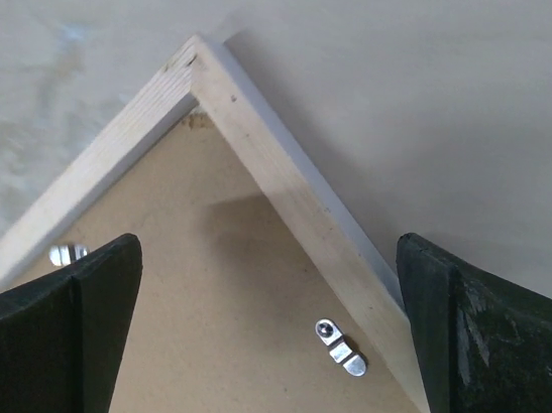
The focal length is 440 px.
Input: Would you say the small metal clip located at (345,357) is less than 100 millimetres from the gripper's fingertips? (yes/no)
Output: yes
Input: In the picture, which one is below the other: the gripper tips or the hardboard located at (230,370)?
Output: In the picture, the hardboard located at (230,370) is below the gripper tips.
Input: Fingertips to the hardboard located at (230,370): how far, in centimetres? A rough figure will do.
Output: I estimate 6 centimetres.
